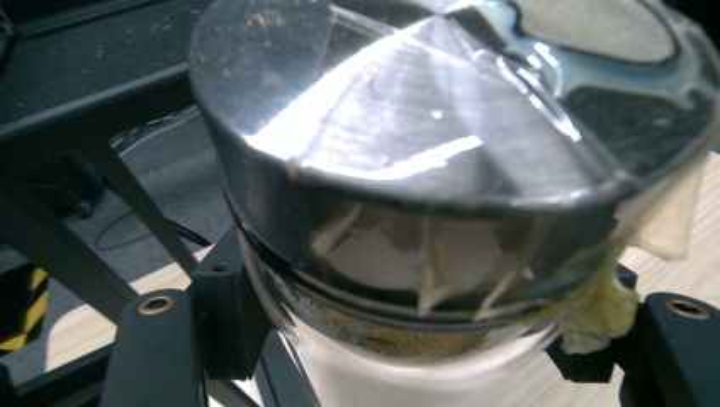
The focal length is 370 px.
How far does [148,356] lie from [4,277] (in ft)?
5.726

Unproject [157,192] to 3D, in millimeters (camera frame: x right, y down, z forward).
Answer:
(-849, -48, 1533)

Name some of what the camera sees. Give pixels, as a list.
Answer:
- jar (408,338)
- lid (442,109)

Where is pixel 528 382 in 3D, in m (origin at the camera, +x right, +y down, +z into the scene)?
(0.147, 0.156, 0.319)

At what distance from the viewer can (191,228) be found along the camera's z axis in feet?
4.521

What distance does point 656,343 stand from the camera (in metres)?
0.060

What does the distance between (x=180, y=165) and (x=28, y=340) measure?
819 millimetres

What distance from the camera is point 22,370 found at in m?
1.050

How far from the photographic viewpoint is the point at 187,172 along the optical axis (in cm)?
160.8

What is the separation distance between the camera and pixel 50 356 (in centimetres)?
39.0

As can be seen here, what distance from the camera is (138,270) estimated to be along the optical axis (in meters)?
1.251

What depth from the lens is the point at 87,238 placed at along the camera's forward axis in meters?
1.382

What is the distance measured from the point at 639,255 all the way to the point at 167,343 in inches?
18.63

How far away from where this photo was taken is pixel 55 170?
1.315 m

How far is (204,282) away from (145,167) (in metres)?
1.862

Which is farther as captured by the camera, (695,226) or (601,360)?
(695,226)
